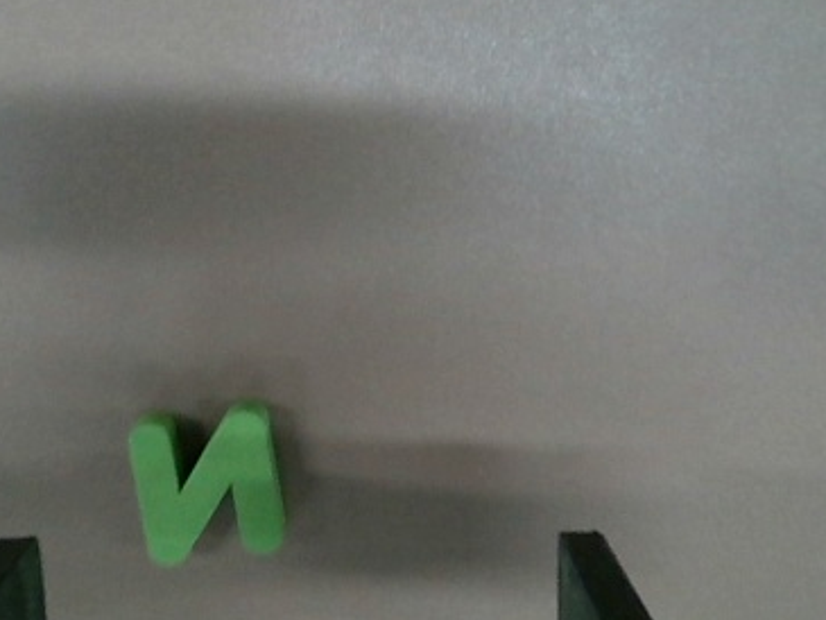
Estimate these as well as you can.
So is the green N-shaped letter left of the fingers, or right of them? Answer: left
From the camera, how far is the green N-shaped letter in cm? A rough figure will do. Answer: 19
